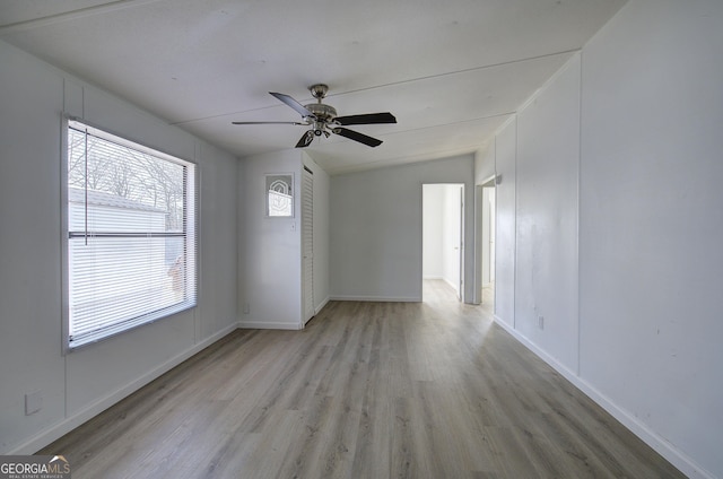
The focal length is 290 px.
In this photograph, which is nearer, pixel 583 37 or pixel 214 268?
pixel 583 37

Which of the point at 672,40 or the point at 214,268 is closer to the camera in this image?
the point at 672,40

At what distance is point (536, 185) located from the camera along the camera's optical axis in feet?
9.98

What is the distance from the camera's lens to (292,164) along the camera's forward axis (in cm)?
380

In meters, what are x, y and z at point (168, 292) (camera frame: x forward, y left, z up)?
(2.77, 1.85, -0.50)

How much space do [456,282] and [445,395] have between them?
4.34 metres

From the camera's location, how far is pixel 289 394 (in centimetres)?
226

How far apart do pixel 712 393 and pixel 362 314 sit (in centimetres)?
366

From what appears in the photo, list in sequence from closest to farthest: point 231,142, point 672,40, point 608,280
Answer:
point 672,40 < point 608,280 < point 231,142

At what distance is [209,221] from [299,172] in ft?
4.12

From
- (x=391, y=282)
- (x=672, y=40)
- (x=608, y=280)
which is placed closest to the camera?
(x=672, y=40)

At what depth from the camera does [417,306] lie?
510 cm

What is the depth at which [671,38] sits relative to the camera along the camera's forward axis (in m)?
1.58

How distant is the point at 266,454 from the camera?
1630 millimetres

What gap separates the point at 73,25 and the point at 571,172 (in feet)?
11.3

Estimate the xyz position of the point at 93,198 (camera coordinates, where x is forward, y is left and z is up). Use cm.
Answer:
(201, 187, 29)

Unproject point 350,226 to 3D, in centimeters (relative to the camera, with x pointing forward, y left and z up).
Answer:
(557, 21, 25)

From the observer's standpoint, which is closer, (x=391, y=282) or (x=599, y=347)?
(x=599, y=347)

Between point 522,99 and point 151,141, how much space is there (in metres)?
3.67

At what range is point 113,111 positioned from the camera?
2.14m

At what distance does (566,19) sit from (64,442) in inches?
161

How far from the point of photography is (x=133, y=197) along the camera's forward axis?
237cm

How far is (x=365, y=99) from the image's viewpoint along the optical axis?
8.52ft
